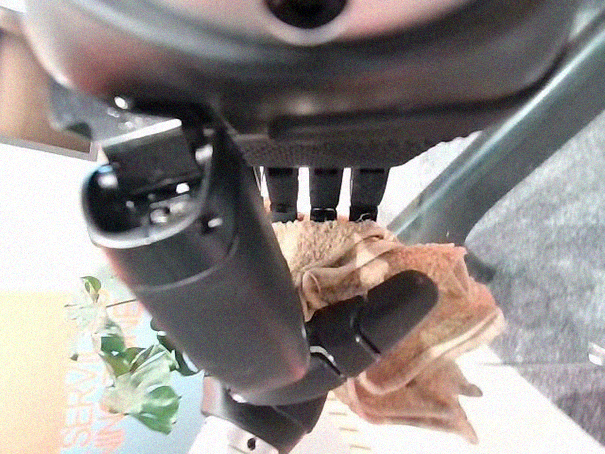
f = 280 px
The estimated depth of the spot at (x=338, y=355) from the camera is 12.6cm.
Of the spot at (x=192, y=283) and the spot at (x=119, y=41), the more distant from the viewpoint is the spot at (x=192, y=283).
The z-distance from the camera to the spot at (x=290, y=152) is 8.4cm.
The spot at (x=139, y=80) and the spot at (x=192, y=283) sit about 3.8cm from each other.
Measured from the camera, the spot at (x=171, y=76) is 4.3cm away.
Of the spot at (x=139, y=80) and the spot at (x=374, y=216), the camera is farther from the spot at (x=374, y=216).
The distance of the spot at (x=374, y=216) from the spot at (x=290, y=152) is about 9.1cm.
